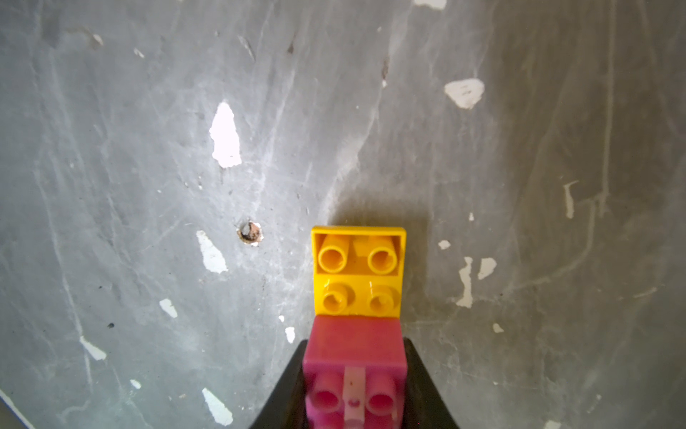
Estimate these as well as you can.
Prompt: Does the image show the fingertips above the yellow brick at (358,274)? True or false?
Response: false

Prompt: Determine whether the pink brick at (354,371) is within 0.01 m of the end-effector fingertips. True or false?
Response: false

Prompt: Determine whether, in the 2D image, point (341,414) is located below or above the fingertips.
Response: below

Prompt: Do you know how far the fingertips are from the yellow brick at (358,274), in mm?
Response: around 34 mm

